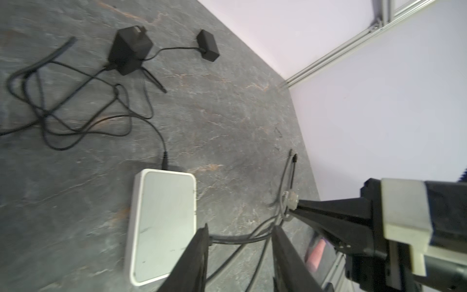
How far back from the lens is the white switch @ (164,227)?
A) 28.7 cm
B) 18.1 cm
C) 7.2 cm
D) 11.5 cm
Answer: B)
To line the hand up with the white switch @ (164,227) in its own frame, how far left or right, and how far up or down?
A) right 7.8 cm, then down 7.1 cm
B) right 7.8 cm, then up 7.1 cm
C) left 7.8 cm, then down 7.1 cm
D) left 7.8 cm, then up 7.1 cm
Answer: C)
